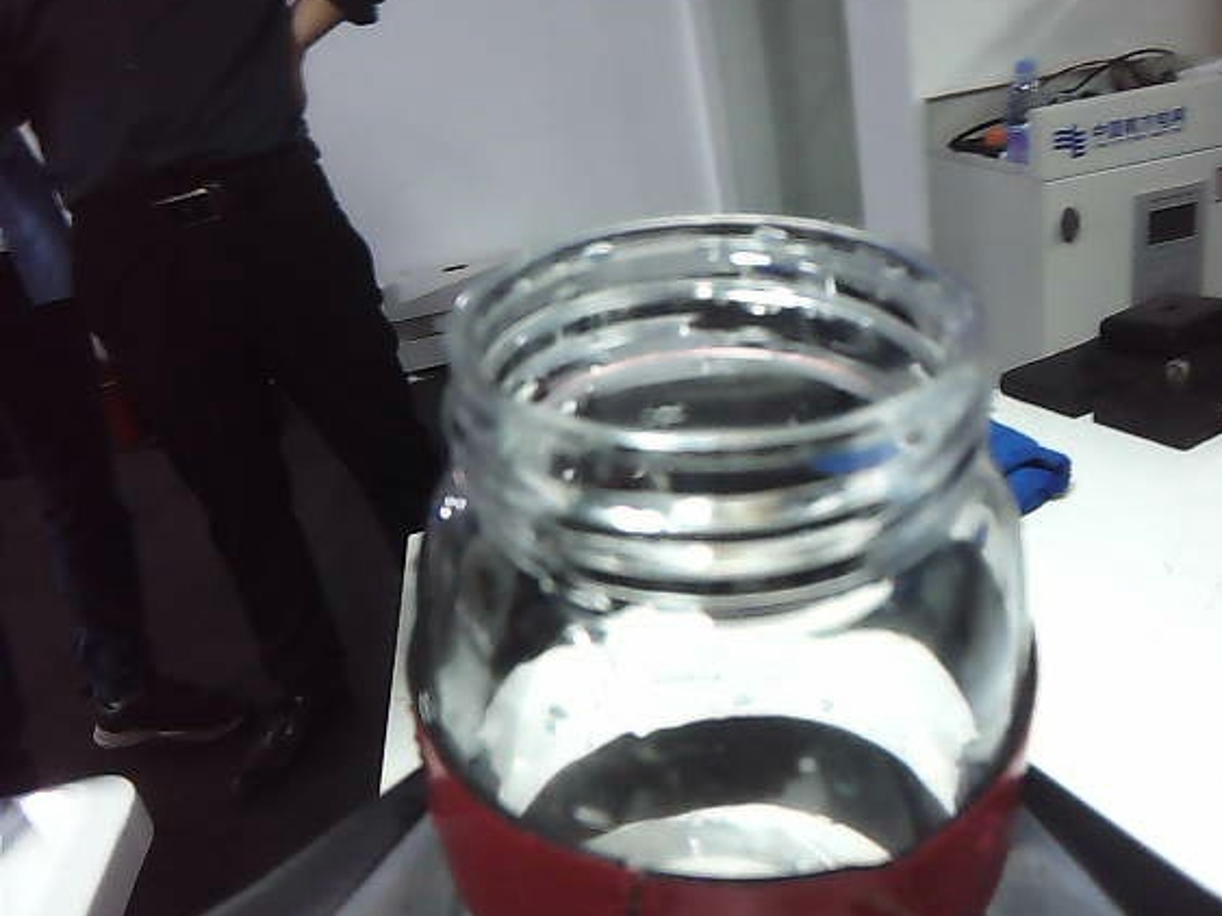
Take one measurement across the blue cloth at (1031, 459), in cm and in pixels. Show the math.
Actual size ≈ 4.2 cm
Endpoints: (1016, 430), (1051, 498)
Size in the image = √((1051 − 1016)² + (498 − 430)²) = 76 px
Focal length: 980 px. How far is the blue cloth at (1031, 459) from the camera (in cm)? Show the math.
Depth = focal length × actual size / size in the image = 980 × 4.2 / 76 = 54.2 cm
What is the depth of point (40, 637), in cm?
212.9
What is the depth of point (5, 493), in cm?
284.6
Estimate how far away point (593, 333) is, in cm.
9.5
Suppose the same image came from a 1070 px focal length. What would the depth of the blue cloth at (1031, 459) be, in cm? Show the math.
Depth = focal length × actual size / size in the image = 1070 × 4.2 / 76 = 59.1 cm
